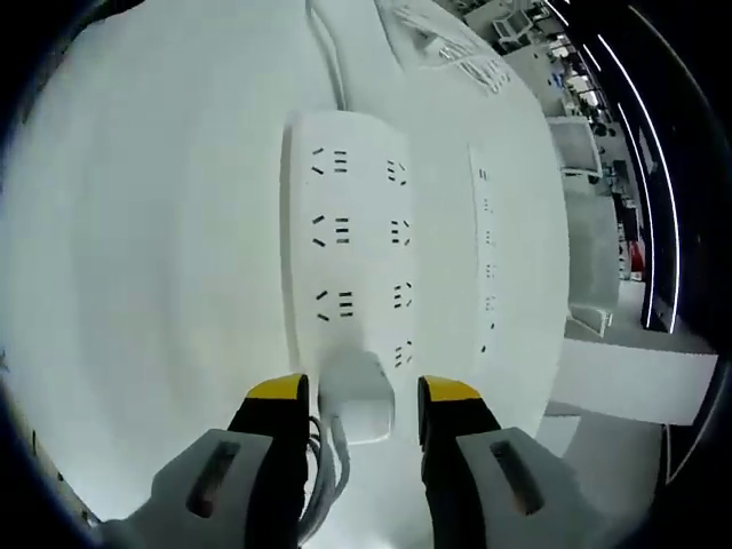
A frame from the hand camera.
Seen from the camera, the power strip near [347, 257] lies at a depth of 14.6 centimeters.
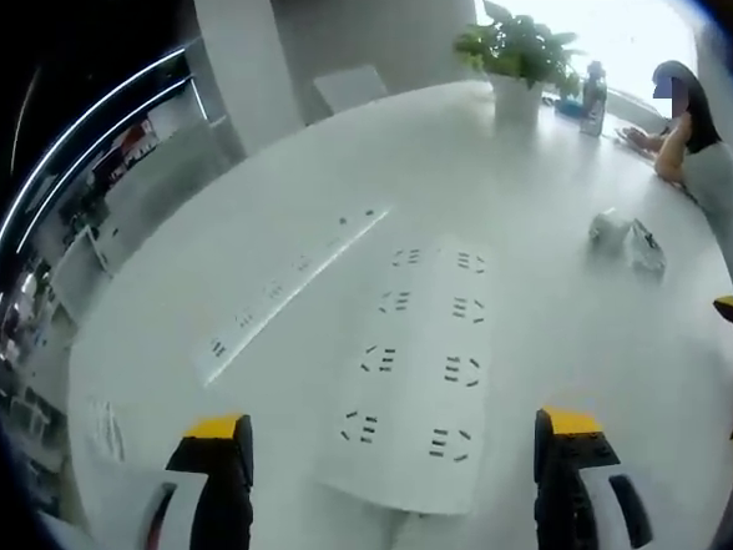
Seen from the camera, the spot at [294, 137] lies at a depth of 68.8 centimeters.
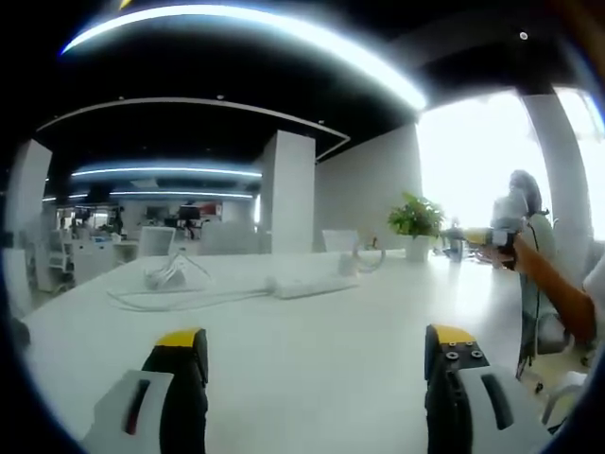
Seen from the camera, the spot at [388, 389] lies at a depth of 11.5 centimeters.
